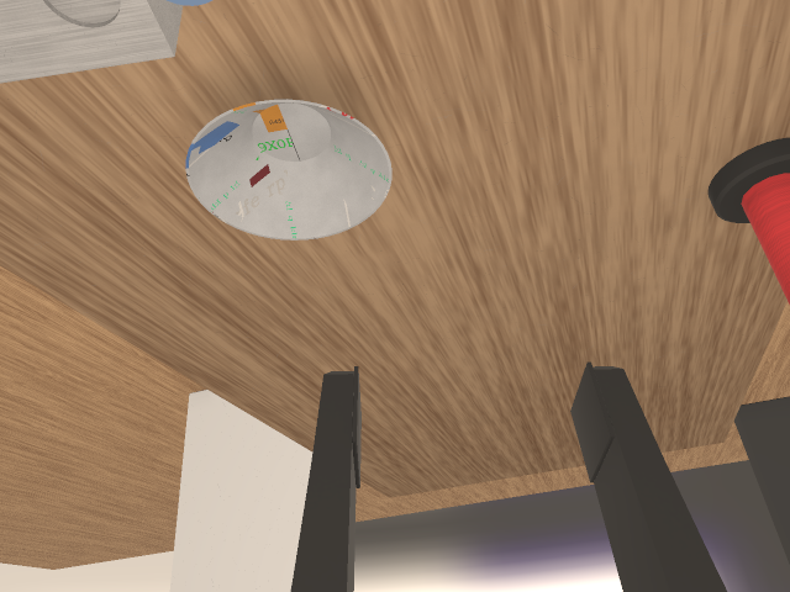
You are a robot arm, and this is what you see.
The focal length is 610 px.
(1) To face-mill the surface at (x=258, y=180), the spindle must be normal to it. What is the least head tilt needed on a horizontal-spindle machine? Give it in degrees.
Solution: About 42 degrees.
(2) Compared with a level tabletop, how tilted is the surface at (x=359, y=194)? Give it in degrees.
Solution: About 49 degrees.
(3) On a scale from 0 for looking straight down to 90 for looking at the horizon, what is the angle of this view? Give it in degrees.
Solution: About 59 degrees.
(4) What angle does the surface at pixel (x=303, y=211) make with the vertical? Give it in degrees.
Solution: About 41 degrees.
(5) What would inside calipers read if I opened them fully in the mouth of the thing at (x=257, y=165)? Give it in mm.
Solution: About 134 mm.
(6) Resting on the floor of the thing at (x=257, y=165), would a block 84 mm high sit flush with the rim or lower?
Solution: No.
